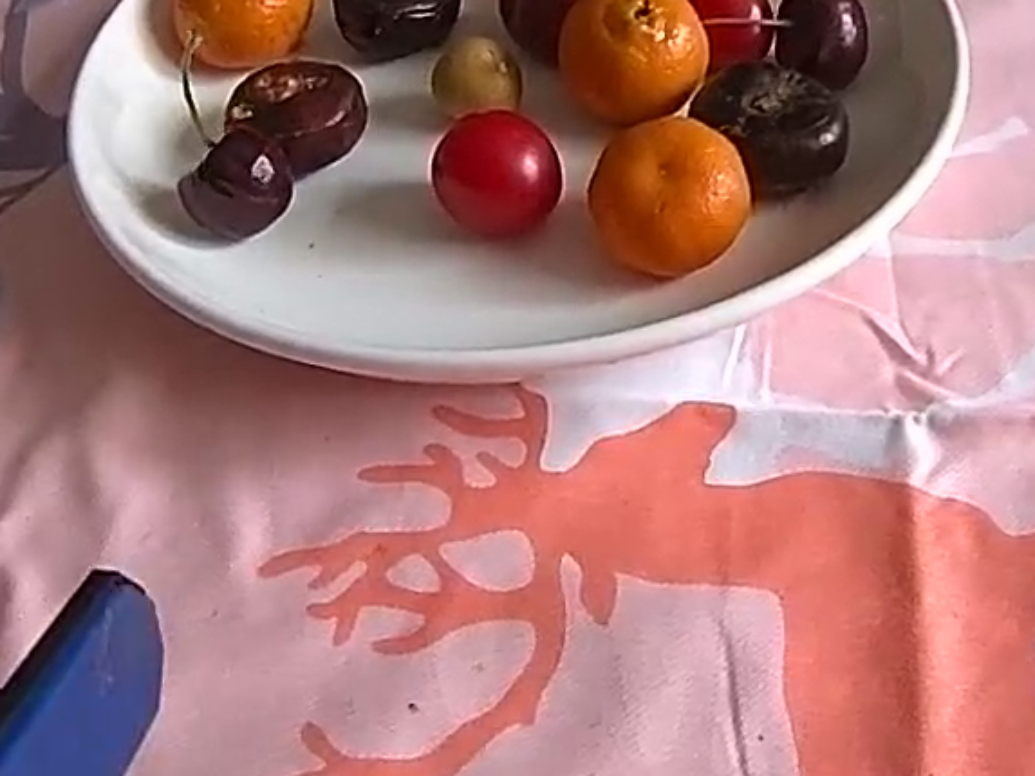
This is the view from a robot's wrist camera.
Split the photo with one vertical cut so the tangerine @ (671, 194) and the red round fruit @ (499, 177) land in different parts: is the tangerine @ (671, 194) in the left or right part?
Right

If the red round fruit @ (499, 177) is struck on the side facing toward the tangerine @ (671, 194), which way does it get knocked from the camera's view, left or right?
Left

